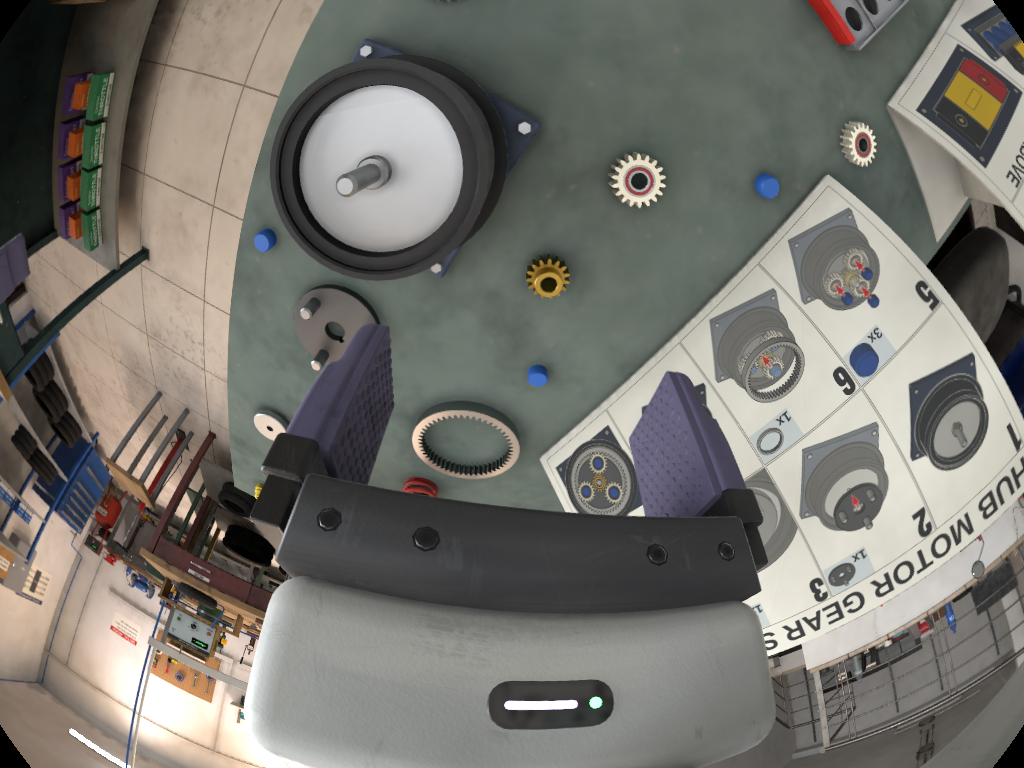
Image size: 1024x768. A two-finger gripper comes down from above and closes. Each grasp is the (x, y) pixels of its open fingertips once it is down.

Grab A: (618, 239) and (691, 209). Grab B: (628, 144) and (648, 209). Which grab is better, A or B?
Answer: B

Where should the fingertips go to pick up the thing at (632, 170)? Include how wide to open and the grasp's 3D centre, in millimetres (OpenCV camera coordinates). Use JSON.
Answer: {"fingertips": [[613, 212], [656, 145]], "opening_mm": 61, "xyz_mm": [87, -145, 225]}

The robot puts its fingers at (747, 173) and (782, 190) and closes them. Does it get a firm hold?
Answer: Yes

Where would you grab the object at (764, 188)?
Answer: [[757, 206], [771, 162]]

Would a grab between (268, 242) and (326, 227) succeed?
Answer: No

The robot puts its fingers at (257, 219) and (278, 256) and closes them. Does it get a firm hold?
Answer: Yes

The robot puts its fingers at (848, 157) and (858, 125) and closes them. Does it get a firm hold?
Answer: No

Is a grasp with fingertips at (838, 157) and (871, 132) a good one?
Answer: Yes

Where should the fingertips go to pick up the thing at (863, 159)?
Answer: [[852, 174], [856, 110]]

